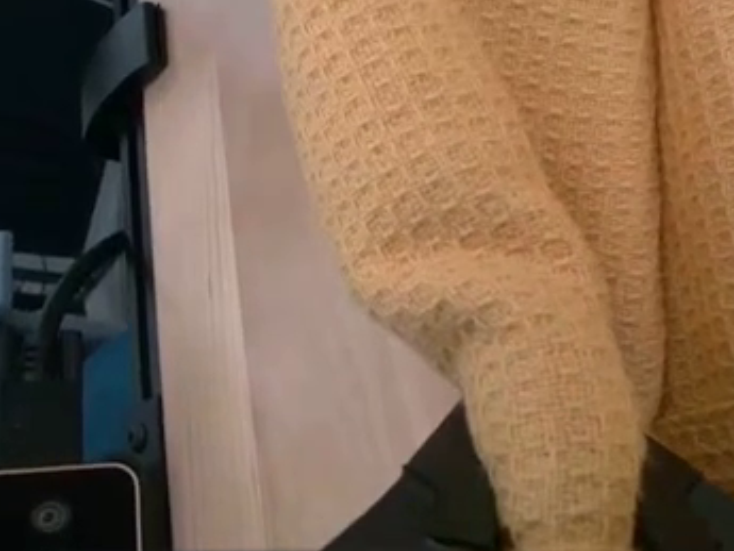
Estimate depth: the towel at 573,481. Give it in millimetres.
68 mm
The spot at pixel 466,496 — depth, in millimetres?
67 mm
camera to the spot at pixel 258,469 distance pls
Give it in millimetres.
155 mm
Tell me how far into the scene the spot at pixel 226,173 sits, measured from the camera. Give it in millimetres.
174 mm
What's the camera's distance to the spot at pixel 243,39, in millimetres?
174 mm
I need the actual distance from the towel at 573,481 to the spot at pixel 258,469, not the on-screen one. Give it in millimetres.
99 mm
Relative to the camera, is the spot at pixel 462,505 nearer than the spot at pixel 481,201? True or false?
true
